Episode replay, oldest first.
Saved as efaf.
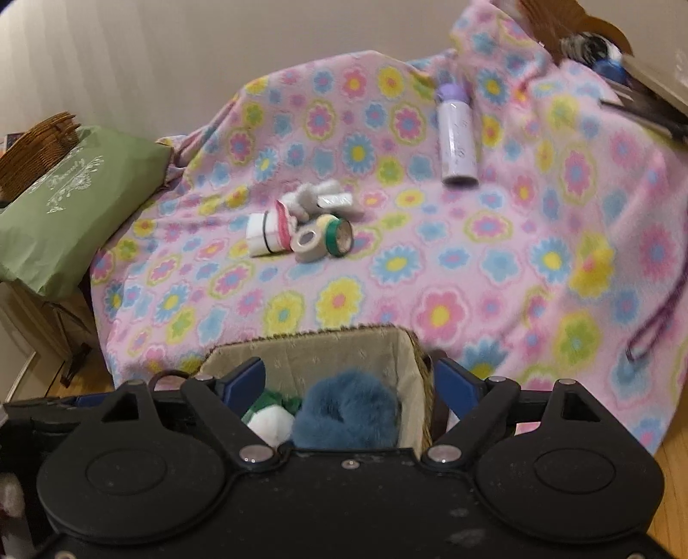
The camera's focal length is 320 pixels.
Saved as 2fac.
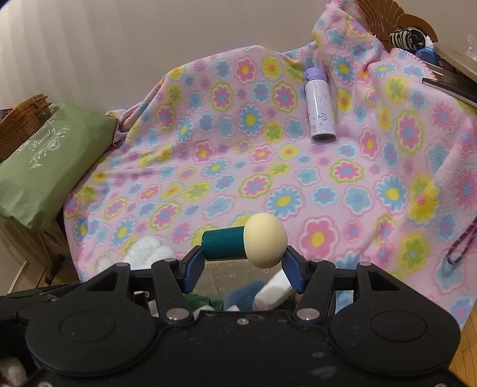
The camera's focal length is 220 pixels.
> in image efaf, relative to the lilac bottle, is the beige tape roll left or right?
left
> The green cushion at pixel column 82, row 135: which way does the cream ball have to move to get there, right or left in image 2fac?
left
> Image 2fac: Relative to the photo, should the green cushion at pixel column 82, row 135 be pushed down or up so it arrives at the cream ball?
down
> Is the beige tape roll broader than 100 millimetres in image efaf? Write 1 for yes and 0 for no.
0
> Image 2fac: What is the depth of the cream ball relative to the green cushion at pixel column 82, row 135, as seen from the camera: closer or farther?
closer
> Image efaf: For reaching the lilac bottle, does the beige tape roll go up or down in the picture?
up
